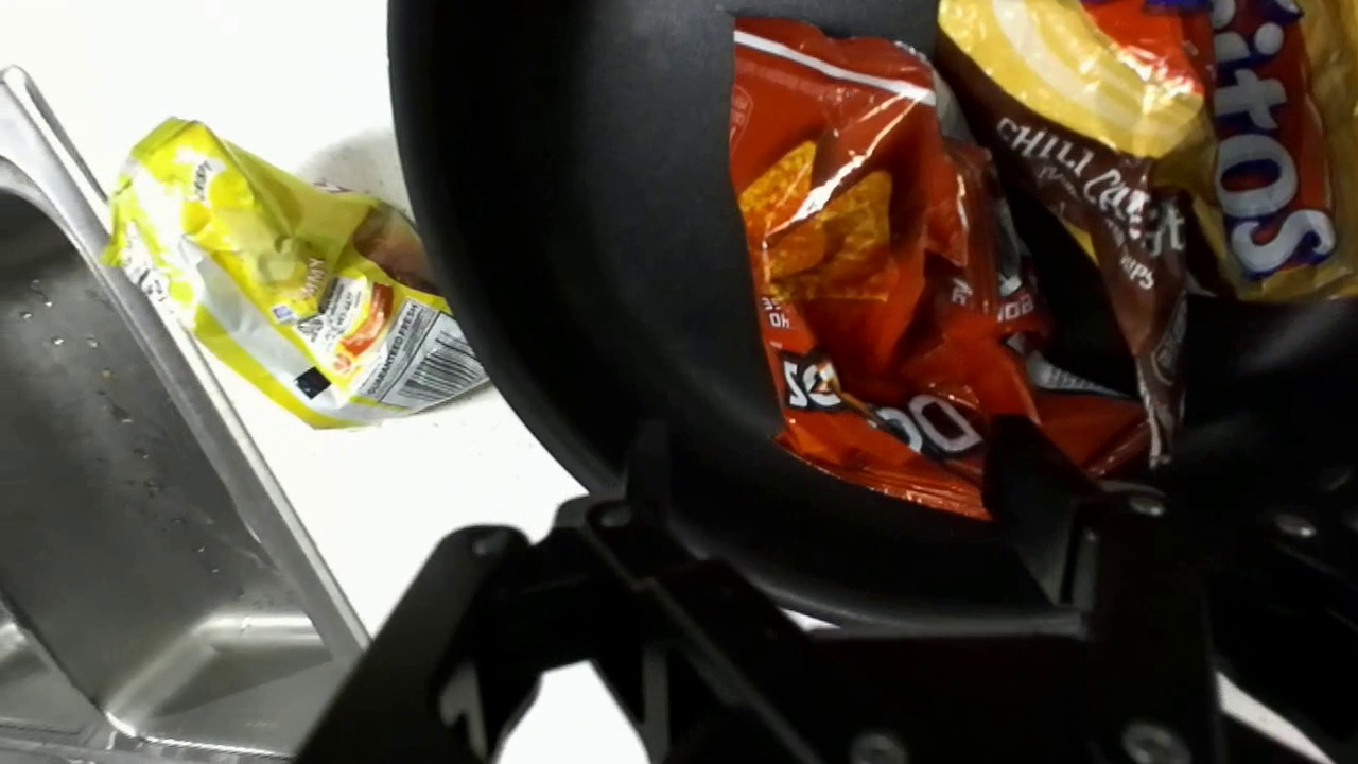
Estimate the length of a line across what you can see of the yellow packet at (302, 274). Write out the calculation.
Physical size ≈ 7.6 cm
Opposite edges: (231, 367), (364, 195)
Size in the image = √((364 - 231)² + (367 - 195)²) = 217 px
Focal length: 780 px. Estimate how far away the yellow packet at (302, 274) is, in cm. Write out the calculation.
Depth = focal length · physical size / size in the image = 780 · 7.6 / 217 = 27.3 cm
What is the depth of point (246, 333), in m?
0.267
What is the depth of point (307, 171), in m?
0.316
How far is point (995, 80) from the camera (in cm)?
17.2
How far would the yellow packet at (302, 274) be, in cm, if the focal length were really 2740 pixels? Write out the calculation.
Depth = focal length · physical size / size in the image = 2740 · 7.6 / 217 = 96.0 cm
